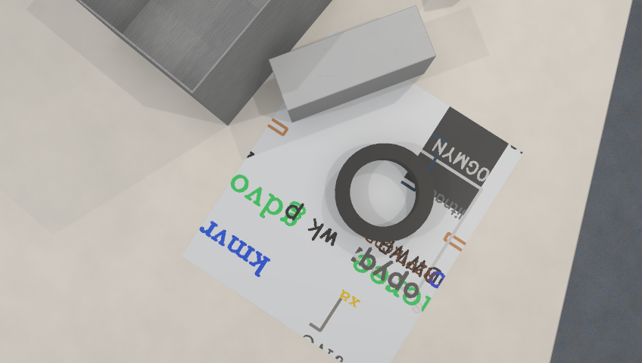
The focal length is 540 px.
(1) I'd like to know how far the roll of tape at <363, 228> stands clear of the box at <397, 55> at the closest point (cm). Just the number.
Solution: 5.8
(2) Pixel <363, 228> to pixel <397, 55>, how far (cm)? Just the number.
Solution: 18.6
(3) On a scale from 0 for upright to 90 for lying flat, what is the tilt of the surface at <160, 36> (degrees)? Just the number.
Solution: 90
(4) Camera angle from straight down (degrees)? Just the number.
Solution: 4
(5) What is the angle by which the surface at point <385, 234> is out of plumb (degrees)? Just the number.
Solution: 90
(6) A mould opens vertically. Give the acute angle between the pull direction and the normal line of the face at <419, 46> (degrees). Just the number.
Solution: 0
